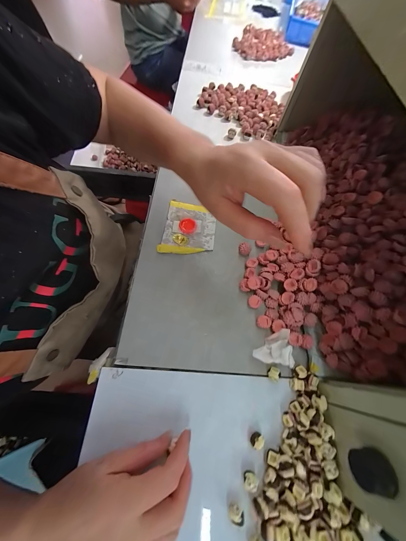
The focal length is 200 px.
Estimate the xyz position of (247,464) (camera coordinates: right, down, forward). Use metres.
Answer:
(0.051, 0.223, 0.225)

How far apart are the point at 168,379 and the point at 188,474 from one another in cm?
9.1

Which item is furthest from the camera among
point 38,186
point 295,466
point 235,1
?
point 235,1

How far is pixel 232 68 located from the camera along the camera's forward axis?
68.1cm

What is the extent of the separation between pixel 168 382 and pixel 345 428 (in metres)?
0.205

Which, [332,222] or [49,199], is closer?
[49,199]

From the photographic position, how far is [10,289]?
163 mm

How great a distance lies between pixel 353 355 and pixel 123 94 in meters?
0.443

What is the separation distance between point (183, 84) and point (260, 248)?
2.027 ft

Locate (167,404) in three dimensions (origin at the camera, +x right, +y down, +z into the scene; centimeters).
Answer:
(-4.4, 16.6, 24.2)

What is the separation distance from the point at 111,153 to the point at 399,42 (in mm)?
870

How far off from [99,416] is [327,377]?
288 mm

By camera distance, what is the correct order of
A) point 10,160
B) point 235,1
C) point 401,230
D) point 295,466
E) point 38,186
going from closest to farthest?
point 10,160 → point 38,186 → point 295,466 → point 401,230 → point 235,1

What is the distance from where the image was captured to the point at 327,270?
0.290 meters

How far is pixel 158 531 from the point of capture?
168 mm

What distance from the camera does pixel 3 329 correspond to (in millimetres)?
176

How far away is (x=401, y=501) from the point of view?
0.158m

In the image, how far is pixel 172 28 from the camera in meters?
0.870

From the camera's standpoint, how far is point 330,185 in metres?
0.355

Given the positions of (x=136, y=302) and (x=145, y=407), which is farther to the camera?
(x=136, y=302)

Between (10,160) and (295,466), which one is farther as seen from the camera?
(295,466)

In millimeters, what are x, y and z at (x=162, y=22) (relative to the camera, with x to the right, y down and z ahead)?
(-173, -1068, 842)

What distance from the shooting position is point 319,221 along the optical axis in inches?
12.84
